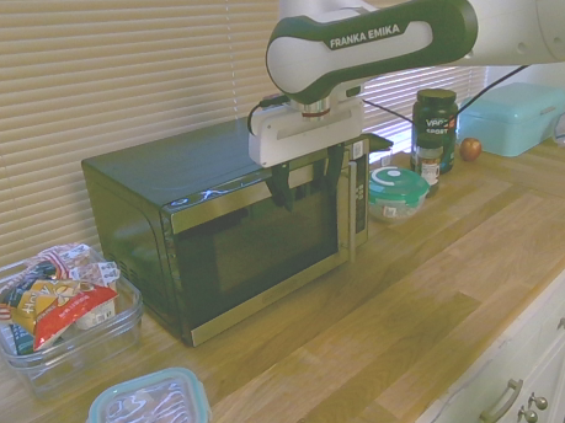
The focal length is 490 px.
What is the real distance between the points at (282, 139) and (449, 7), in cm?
33.9
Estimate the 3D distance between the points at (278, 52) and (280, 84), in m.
0.037
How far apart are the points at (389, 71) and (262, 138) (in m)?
0.255
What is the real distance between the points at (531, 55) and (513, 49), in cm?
1.8
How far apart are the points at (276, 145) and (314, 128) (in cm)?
6.9
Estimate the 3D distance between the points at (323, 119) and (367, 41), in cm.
27.0
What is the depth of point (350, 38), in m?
0.490
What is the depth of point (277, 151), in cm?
71.1
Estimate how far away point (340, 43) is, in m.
0.498
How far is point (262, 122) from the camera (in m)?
0.677
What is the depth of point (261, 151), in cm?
69.3
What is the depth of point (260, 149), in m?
0.690
